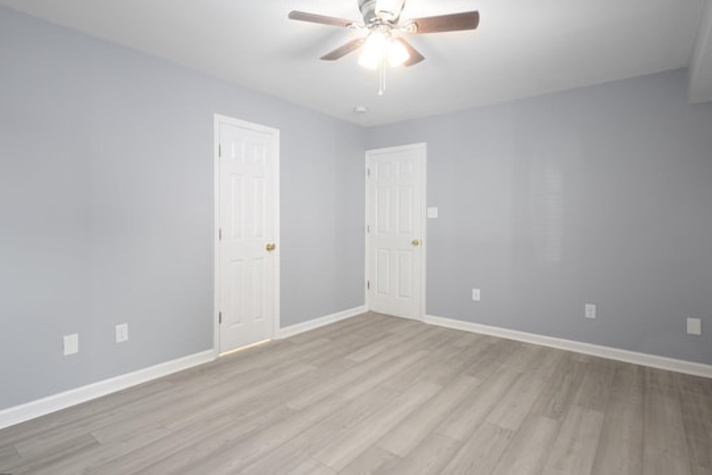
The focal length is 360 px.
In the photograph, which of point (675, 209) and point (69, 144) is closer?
point (69, 144)

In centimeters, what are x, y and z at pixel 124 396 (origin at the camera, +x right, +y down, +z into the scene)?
(-168, 115, 259)

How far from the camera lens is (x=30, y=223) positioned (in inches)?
87.8

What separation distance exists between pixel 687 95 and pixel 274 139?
3.68 m

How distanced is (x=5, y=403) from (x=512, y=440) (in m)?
3.07

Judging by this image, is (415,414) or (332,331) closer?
(415,414)

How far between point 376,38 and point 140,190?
6.92ft

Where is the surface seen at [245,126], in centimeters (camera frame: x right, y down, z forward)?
(-111, -112, 350)

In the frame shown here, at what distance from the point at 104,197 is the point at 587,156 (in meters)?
4.22

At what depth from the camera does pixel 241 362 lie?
3.27 m

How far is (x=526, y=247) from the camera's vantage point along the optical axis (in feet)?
12.8

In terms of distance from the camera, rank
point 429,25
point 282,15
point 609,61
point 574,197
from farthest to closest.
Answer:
1. point 574,197
2. point 609,61
3. point 282,15
4. point 429,25

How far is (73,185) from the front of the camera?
239 centimetres

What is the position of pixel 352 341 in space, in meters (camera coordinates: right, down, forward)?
(-0.04, 1.09, 3.87)

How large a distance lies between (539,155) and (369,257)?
2.44m

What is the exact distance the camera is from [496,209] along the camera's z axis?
407 cm

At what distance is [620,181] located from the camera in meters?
3.38

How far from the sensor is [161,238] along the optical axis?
2.90 meters

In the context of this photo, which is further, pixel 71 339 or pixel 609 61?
pixel 609 61

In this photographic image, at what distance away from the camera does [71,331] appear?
95.4 inches

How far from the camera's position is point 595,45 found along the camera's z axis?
8.79ft

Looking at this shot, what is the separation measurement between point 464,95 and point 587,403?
2.93 meters

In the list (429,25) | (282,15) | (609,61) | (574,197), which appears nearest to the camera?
(429,25)
